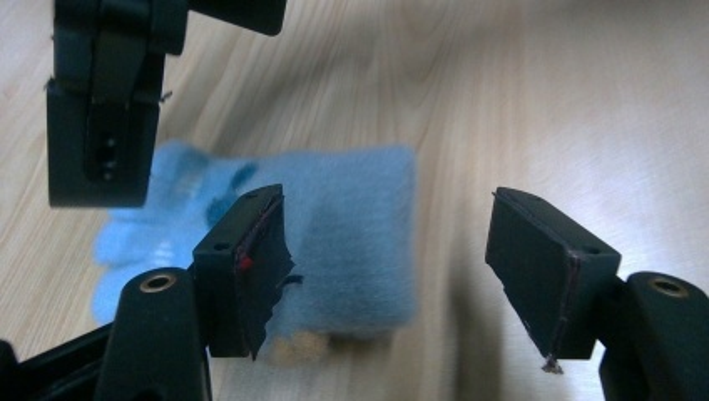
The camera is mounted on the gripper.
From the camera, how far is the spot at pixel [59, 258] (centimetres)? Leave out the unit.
17.2

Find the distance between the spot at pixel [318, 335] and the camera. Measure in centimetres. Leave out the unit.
11.4

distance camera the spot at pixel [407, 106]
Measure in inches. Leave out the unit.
6.6

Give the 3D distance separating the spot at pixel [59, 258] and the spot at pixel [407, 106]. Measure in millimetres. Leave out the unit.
180

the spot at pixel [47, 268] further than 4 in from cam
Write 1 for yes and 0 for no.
1

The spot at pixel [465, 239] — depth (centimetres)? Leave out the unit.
13.3

